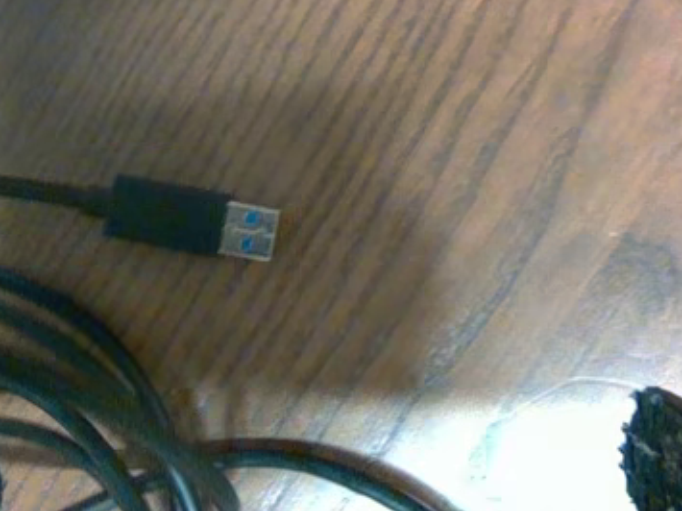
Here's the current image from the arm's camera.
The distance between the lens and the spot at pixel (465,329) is 5.9 in.
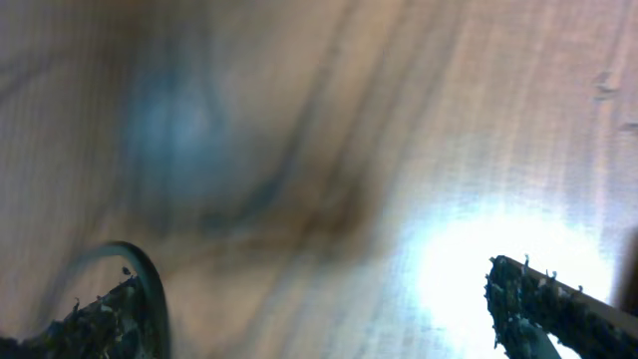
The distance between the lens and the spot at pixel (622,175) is 5.9 in.
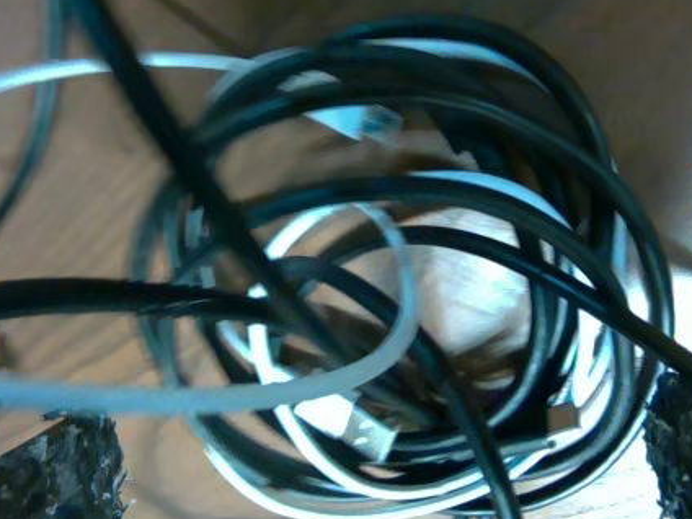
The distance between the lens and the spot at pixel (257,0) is 4.6 in.
